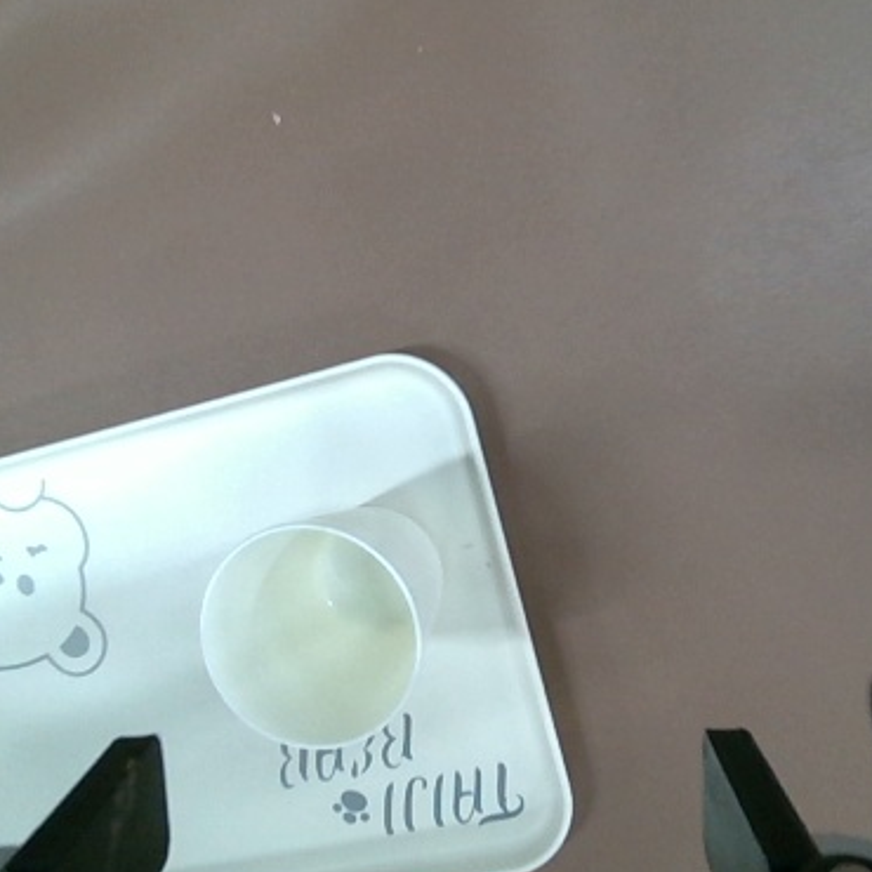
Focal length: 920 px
Q1. Compute the depth of the cup near (316, 611) in camera coordinates.
[A] 229 millimetres
[B] 378 millimetres
A1. B

Q2. Quick one: lateral offset from the jaws to the cup near (316, 611)?
[A] right by 61 millimetres
[B] left by 61 millimetres
A2. B

Q3. how far do the fingers have to go forward to get to the tray near (97, 533)
[A] 238 millimetres
[B] 415 millimetres
A3. A

